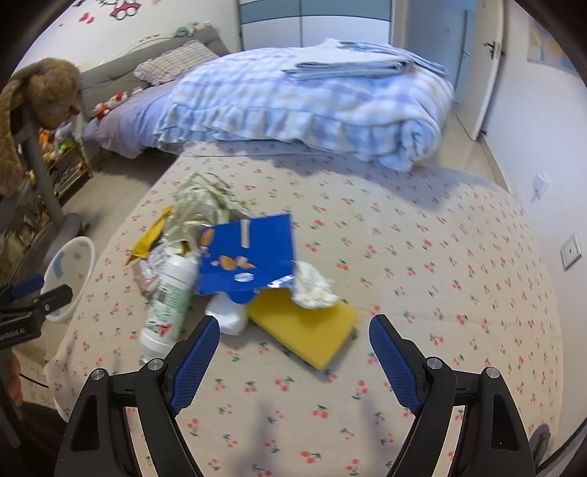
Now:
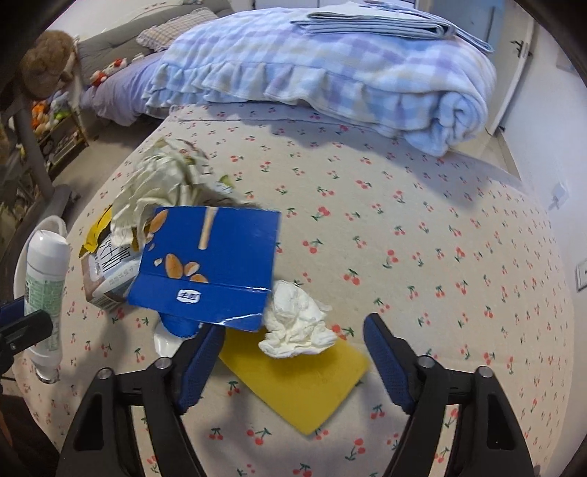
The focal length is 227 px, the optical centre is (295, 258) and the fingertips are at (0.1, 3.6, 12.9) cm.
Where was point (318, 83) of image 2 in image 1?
[308, 124]
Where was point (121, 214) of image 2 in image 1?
[172, 232]
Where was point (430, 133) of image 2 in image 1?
[399, 154]
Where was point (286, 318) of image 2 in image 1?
[308, 284]
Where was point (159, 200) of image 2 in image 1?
[201, 222]
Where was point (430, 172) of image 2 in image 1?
[401, 185]
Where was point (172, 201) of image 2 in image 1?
[211, 222]
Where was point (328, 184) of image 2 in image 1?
[321, 203]
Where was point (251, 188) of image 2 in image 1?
[264, 210]
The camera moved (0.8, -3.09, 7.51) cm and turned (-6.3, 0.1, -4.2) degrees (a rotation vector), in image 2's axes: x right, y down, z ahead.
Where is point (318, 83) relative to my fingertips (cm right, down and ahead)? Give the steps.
Same point in image 1: (308, 124)
Lens distortion: too large to triangulate
Depth ≈ 20.4 cm
Right of the camera ≈ 2.7 cm
Down from the camera ≈ -20.3 cm
From the fingertips = (right, down, depth) − fingertips = (2.7, -20.3, 20.4) − (0.1, 3.6, 12.9) = (2.6, -23.9, 7.5) cm
Would closing now pinch that exact spot? no
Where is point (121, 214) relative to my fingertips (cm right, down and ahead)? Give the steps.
Same point in image 1: (172, 232)
Lens distortion: too large to triangulate
Depth ≈ 13.6 cm
Right of the camera ≈ -13.6 cm
Down from the camera ≈ -3.4 cm
From the fingertips = (right, down, depth) − fingertips = (-13.6, -3.4, 13.6) − (0.1, 3.6, 12.9) = (-13.7, -7.0, 0.7) cm
Would closing now pinch that exact spot? no
